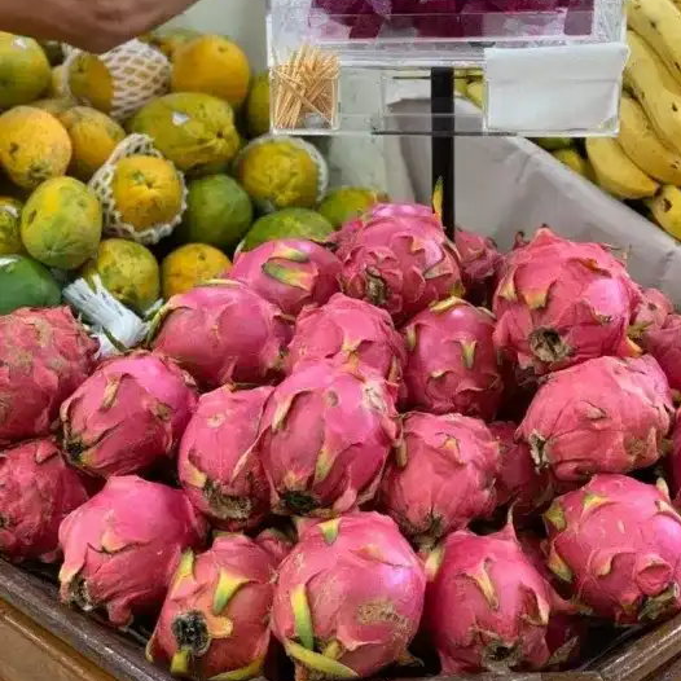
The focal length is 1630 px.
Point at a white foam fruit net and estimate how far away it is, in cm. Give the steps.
Location: (108, 196)
Endpoints: (121, 143), (144, 245)
Span in pixels = sqrt((144 - 121)^2 + (245 - 143)^2) = 105 px
Actual span: about 10.8 cm
Depth = focal length * actual span / span in pixels = 1630 * 10.8 / 105 = 167.7 cm
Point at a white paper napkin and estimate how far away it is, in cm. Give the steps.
Location: (554, 88)
Endpoints: (487, 96), (622, 78)
Span in pixels = sqrt((622 - 487)^2 + (96 - 78)^2) = 136 px
Actual span: about 10.7 cm
Depth = focal length * actual span / span in pixels = 1630 * 10.7 / 136 = 128.2 cm
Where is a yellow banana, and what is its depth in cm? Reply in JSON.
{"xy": [660, 99], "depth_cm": 164.9}
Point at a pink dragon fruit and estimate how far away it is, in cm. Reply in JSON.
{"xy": [348, 600], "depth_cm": 100.5}
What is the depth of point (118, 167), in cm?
168.1
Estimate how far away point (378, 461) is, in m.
1.065
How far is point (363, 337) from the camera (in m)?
1.119
